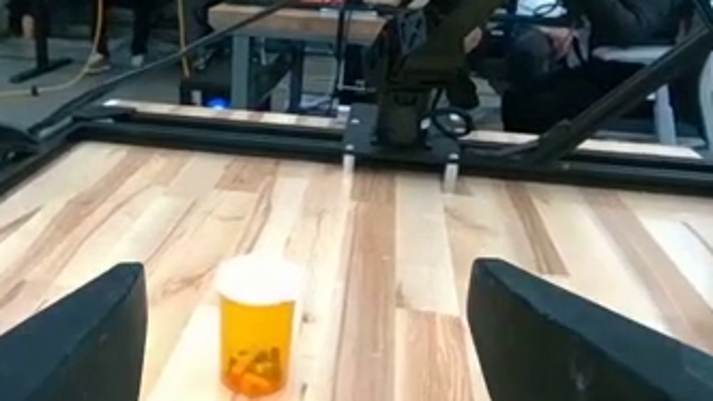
Q1. Which of these two is further from the camera: the spot at 194,97, the spot at 510,309?
A1. spot at 194,97

Q2. Checking: how far is the spot at 510,309 from the spot at 138,350 in centimeters? Number only.
A2. 5.2

Q3. If you measured from the camera, how much farther would the spot at 48,91 be than the spot at 505,359 in centimeters? Number only.
A3. 341.3

Q4. Is the spot at 138,350 located more distant from the camera compared to the spot at 82,5? (yes/no)
A4. No.

Q5. How far back from the lens is the spot at 50,172 in centimeters? Number only.
A5. 67.1

